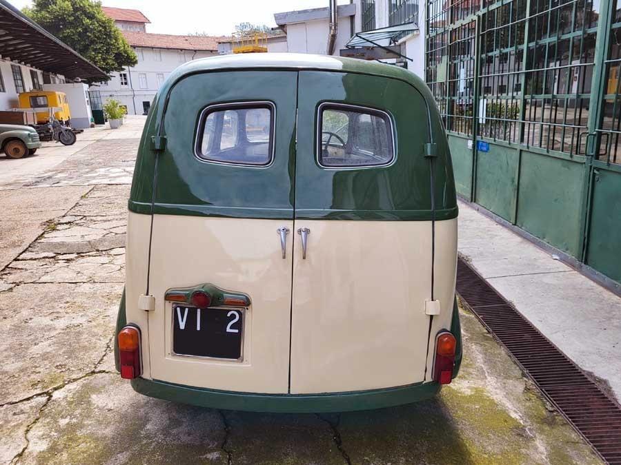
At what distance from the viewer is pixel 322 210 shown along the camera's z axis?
2.23 m

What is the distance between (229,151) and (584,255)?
411cm

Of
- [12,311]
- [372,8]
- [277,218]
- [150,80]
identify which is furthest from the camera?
[150,80]

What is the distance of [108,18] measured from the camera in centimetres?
3522

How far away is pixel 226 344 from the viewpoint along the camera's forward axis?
2.33 metres

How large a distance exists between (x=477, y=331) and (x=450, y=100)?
6.05 m

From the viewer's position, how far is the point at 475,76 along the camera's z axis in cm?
759

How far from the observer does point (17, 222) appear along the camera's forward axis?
25.6ft

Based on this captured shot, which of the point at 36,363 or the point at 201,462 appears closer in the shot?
the point at 201,462

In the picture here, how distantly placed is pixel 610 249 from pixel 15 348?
5.16 metres

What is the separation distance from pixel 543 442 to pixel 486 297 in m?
2.07

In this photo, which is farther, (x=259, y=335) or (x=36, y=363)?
(x=36, y=363)

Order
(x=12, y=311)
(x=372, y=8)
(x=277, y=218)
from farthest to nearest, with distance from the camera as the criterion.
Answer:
1. (x=372, y=8)
2. (x=12, y=311)
3. (x=277, y=218)

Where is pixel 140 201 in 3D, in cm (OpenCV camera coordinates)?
(-81, -15, 233)

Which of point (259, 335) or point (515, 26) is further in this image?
point (515, 26)

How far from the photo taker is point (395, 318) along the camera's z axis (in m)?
2.33

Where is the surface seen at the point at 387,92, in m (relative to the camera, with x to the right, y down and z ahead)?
(0.37, -0.68, 2.36)

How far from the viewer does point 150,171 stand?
233 centimetres

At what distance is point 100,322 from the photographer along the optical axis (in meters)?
4.24

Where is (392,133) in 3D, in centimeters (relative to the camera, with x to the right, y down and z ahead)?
(40, -48, 235)

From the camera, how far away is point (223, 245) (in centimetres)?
225

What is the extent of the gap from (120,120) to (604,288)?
28448 mm

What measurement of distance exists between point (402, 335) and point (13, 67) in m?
26.1
